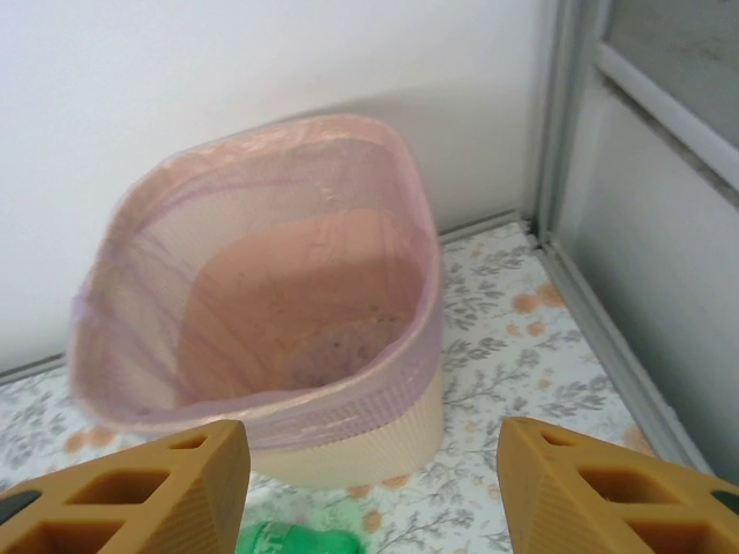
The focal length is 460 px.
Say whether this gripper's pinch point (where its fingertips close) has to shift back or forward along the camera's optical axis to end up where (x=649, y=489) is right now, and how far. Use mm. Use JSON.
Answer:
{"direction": "back", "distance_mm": 25}

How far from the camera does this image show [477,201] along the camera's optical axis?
26.78 inches

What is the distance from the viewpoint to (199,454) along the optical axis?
0.246 ft

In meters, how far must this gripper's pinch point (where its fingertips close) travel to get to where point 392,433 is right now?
0.257

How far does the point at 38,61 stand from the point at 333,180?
29.3cm

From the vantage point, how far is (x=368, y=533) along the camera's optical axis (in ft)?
1.517

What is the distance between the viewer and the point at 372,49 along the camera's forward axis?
18.62 inches

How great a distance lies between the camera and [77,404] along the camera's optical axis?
0.262 m

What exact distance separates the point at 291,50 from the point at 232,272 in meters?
0.233

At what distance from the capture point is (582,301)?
593mm

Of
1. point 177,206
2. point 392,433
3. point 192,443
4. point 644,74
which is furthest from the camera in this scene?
point 644,74

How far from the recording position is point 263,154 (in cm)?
38.5

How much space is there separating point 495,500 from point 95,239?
0.565 metres

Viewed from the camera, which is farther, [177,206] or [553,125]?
[553,125]

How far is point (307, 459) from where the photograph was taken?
334mm

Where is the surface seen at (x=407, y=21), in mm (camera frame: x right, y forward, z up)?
(37, 459, 259)

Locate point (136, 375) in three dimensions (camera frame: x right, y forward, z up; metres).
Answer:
(-0.176, 0.341, -0.075)

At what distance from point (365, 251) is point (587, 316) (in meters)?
0.302

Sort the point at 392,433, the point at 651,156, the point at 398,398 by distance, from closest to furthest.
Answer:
the point at 398,398 → the point at 392,433 → the point at 651,156

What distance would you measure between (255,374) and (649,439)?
16.87 inches

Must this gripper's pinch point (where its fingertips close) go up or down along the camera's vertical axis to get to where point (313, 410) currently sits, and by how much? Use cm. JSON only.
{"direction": "down", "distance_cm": 3.6}

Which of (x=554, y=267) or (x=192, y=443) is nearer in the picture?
(x=192, y=443)

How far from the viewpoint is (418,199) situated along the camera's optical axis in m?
0.306

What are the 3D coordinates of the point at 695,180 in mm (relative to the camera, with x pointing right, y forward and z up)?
(336, 466, 99)

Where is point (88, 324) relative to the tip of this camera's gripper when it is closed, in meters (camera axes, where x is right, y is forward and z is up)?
(-0.196, 0.218, 0.000)

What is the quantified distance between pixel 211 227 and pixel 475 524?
386 mm
